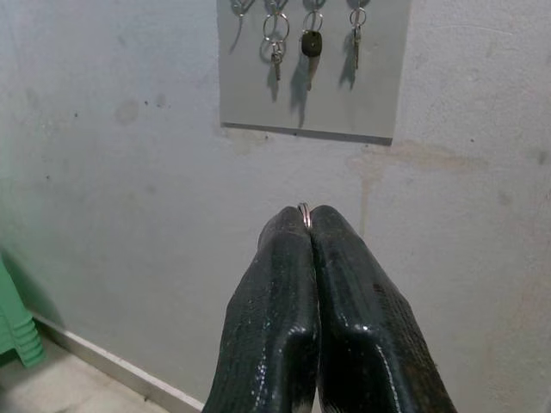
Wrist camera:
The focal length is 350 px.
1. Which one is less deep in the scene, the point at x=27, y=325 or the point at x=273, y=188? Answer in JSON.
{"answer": "point at x=273, y=188"}
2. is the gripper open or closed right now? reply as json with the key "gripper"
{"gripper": "closed"}
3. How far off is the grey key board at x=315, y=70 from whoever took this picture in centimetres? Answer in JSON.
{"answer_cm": 48.5}
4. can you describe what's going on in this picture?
a black gripper points at a stained, pale grey wall, with a bit of shiny metal showing at its fingertips. above it, some keys on rings hang from a flat board on the wall. part of something green sits on the floor at the left edge.
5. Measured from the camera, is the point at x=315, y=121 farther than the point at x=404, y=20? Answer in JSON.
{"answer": true}
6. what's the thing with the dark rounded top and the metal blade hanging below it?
it's a key with a black head, hanging from a metal ring.
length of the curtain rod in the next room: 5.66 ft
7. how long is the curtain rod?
5.66 ft
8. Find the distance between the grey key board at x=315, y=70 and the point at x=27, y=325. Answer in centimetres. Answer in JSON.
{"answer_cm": 111.6}
